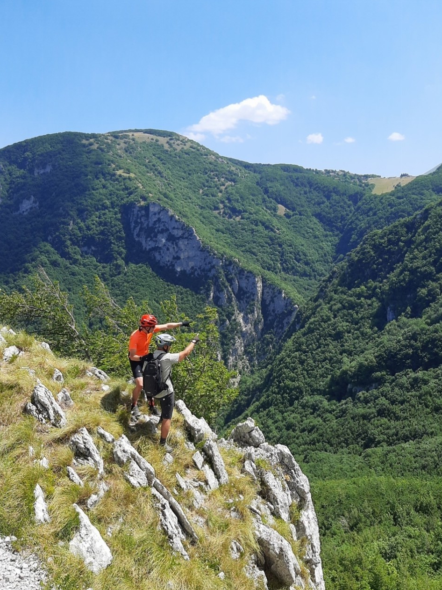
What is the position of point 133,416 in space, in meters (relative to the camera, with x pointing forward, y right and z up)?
(7.95, -2.18, -3.04)

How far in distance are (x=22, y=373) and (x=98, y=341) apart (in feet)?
34.8

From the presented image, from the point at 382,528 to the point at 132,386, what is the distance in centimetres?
4311

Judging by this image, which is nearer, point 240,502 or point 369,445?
point 240,502

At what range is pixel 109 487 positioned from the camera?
19.5 feet

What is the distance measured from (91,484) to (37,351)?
17.5ft

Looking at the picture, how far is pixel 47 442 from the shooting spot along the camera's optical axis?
6300 millimetres

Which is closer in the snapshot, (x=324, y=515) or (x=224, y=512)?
(x=224, y=512)

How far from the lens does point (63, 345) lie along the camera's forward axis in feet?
64.7

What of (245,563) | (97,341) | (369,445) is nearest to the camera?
(245,563)

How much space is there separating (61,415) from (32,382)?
4.10 feet

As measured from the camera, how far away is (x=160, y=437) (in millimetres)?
7811

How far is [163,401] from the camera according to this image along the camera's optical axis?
7296 mm

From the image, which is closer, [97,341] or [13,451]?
[13,451]

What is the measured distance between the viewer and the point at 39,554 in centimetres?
427

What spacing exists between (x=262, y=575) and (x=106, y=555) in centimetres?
334

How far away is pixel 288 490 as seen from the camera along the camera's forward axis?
9.12 meters

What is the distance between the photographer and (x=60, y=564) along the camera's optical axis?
421cm

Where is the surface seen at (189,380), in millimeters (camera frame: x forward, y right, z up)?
(16395, -1621, -4424)

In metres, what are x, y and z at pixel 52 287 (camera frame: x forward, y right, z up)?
(20.59, -10.74, 0.38)

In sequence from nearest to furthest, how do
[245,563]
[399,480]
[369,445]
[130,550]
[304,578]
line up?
[130,550], [245,563], [304,578], [399,480], [369,445]

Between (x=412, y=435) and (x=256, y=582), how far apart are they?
240ft

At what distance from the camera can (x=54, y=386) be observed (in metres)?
8.13
